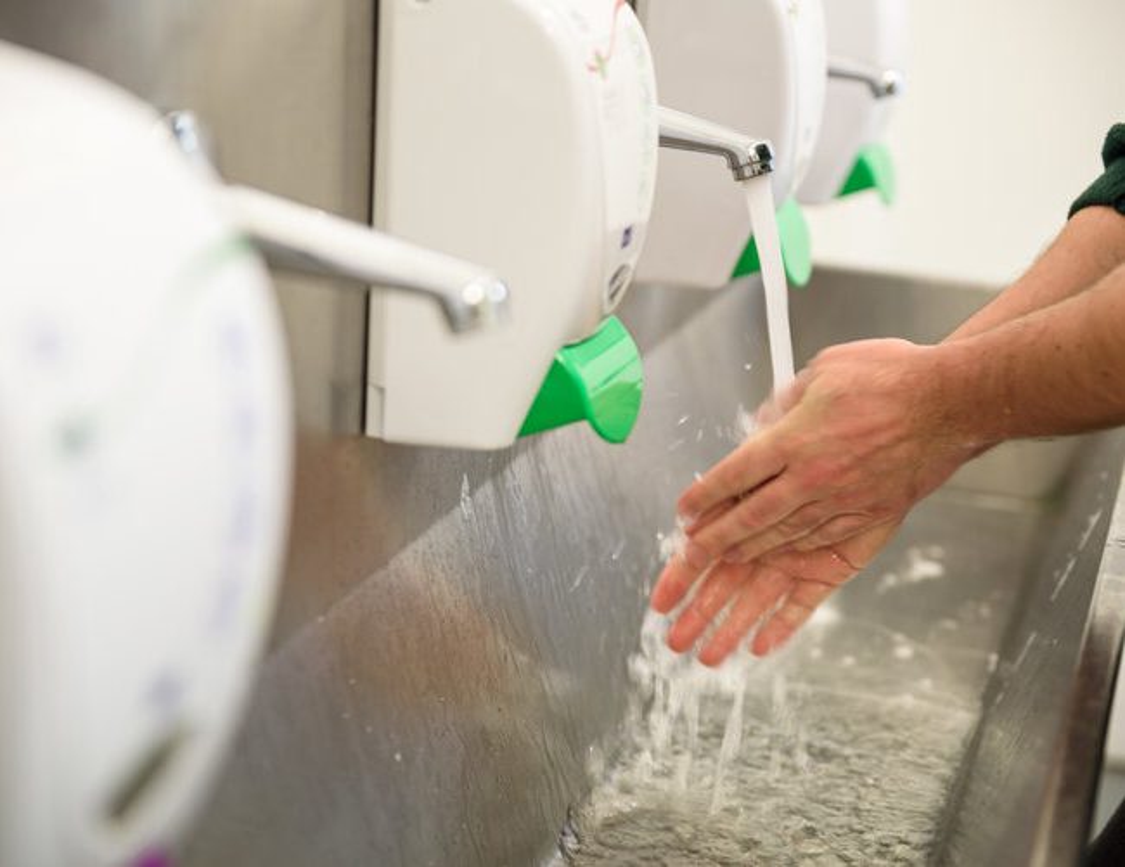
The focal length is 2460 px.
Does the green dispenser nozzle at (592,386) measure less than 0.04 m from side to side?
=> Nope
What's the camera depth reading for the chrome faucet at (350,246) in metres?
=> 1.03 m
